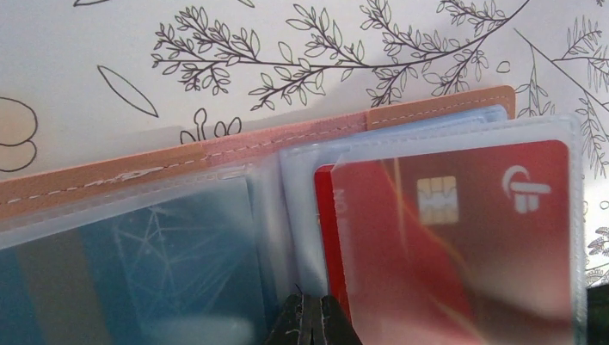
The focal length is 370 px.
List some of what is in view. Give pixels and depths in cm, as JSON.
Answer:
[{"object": "card holder", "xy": [199, 151], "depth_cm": 8.2}, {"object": "red credit card", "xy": [473, 260], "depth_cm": 8.7}, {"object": "metallic chip", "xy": [435, 199], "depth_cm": 8.6}]

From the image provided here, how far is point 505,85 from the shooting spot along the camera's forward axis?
0.125m

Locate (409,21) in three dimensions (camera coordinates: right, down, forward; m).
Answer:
(0.030, -0.042, 0.105)

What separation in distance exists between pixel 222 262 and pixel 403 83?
0.228ft

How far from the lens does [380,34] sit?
0.101 meters

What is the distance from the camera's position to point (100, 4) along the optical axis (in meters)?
0.072

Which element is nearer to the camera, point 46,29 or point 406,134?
point 46,29

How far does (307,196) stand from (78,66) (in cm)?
5.4

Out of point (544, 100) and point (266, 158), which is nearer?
point (266, 158)

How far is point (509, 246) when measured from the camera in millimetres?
85

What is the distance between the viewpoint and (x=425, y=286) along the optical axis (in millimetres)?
90

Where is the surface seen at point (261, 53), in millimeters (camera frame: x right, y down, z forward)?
(-10, -28, 87)

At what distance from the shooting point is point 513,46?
0.126 meters

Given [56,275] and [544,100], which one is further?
[544,100]

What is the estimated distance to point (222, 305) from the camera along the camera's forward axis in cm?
8.0

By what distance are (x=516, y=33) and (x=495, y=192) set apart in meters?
0.072

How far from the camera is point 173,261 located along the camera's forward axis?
0.073m
